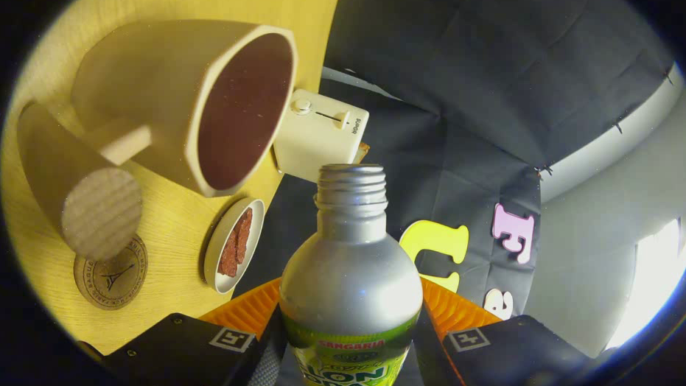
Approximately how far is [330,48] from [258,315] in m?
0.936

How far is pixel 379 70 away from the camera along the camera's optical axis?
79.8cm

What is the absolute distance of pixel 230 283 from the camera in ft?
1.090

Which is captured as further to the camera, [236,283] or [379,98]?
[379,98]

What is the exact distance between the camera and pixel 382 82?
851mm

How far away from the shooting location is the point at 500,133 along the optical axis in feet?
3.046

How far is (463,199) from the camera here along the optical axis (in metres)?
0.872

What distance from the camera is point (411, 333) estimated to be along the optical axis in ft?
0.316

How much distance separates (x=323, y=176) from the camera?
97 mm

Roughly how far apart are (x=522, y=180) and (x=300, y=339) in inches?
54.32

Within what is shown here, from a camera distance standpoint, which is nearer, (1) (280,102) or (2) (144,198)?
(1) (280,102)

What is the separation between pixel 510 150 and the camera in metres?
1.004

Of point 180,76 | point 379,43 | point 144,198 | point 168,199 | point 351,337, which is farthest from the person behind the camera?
point 379,43

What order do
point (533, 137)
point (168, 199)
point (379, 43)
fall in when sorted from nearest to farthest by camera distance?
point (168, 199) → point (379, 43) → point (533, 137)

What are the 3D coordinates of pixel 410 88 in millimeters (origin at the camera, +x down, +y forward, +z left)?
(-473, 850, -266)

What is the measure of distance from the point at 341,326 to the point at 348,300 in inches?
0.57

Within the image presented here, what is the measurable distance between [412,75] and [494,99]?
366 millimetres

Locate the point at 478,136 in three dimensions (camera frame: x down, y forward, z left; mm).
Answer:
(-301, 991, -645)

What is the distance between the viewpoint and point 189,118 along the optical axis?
48mm

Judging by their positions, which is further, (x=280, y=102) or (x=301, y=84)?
(x=301, y=84)

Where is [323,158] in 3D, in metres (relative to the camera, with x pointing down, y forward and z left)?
(-0.070, 0.417, 0.035)

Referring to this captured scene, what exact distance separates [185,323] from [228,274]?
290 mm

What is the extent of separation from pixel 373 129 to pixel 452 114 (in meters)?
0.382
